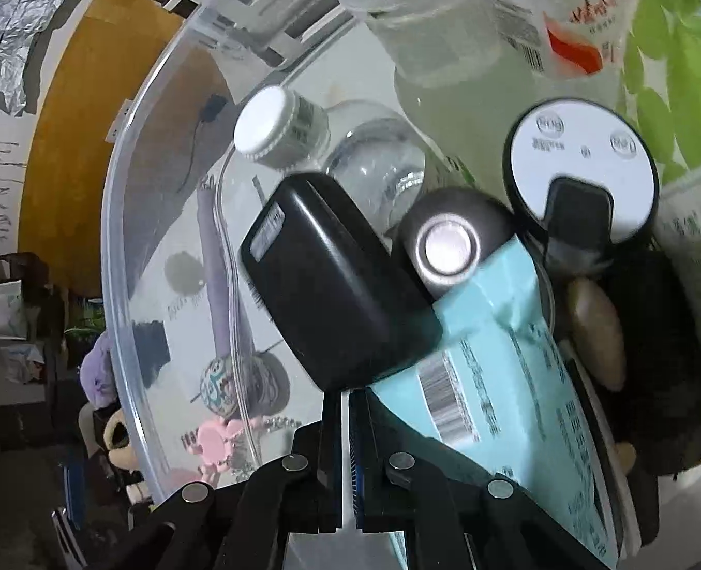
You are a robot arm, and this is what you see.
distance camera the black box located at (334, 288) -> Approximately 9.6 cm
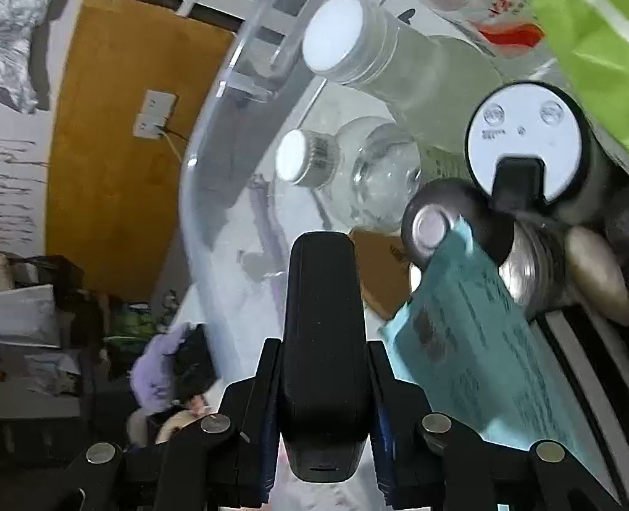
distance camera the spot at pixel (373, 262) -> Approximately 23.6 cm
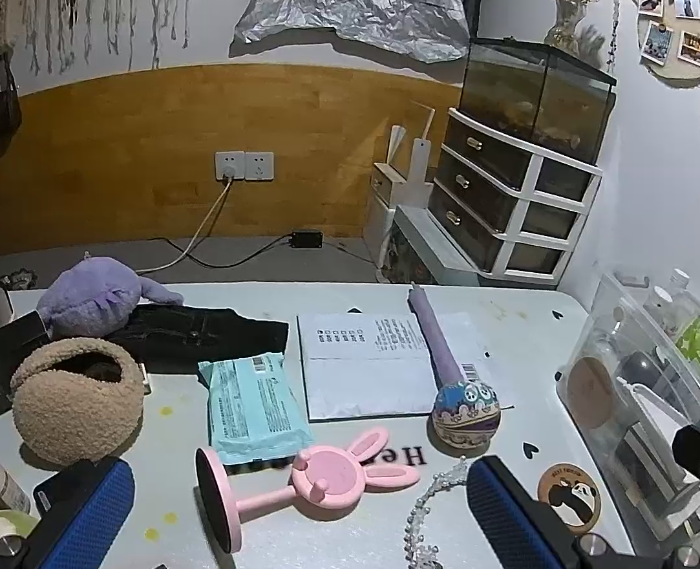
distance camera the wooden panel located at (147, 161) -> Approximately 100.1 cm
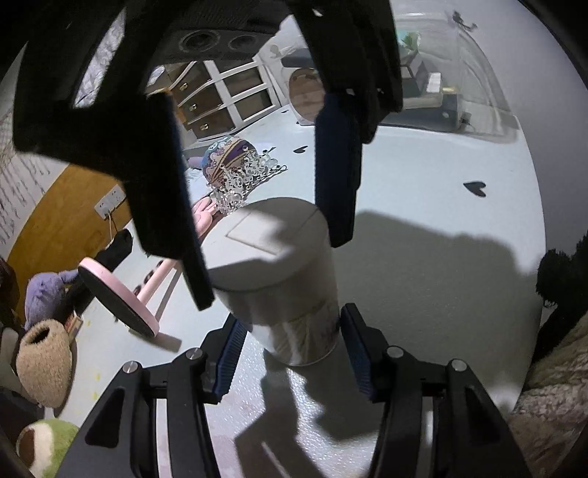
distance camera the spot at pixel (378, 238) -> Approximately 15.8 cm
